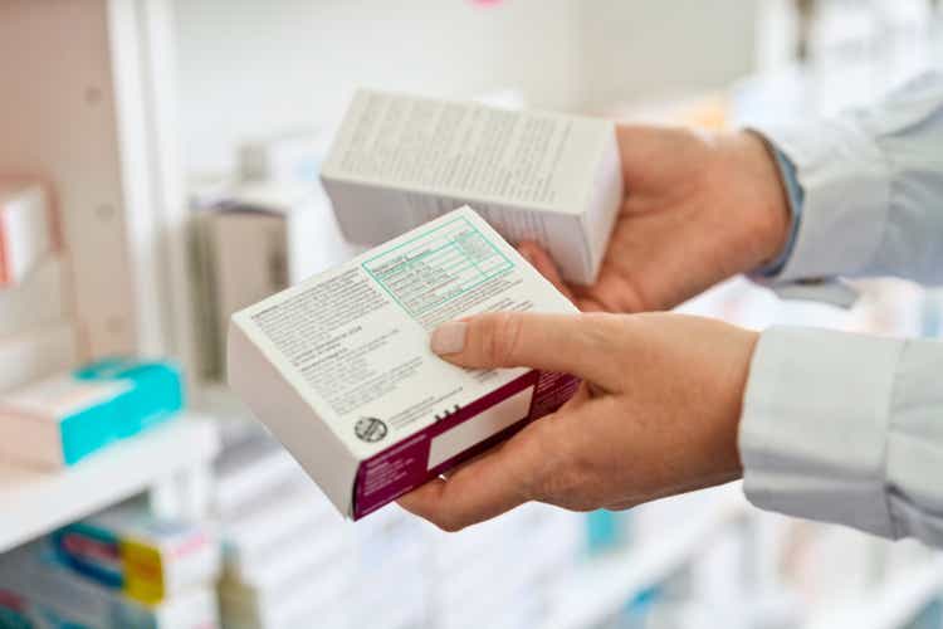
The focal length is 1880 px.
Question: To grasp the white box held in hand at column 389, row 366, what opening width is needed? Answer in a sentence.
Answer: I'd estimate 11 centimeters.

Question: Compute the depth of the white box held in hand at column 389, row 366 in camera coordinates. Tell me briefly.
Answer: Maybe 65 centimeters.

